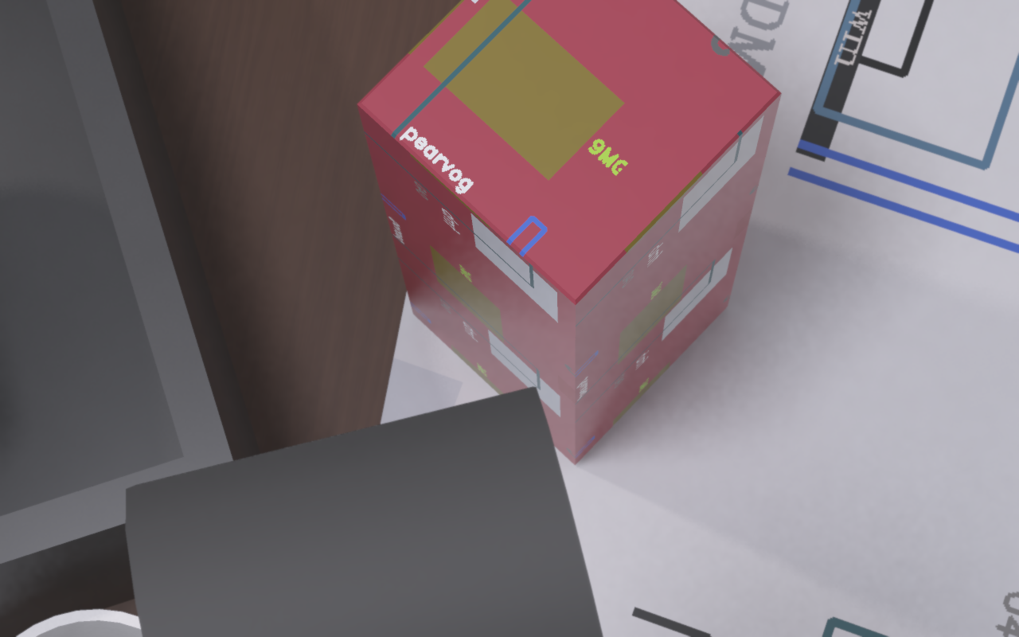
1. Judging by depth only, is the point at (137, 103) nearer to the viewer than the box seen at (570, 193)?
No.
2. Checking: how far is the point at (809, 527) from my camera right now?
Roughly 0.796 m.
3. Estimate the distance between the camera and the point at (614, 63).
Roughly 0.602 m.
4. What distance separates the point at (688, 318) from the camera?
Roughly 0.759 m.
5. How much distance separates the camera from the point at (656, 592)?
Roughly 0.793 m.
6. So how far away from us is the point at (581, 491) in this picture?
Roughly 0.801 m.
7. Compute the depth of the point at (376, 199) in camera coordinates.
Roughly 0.823 m.
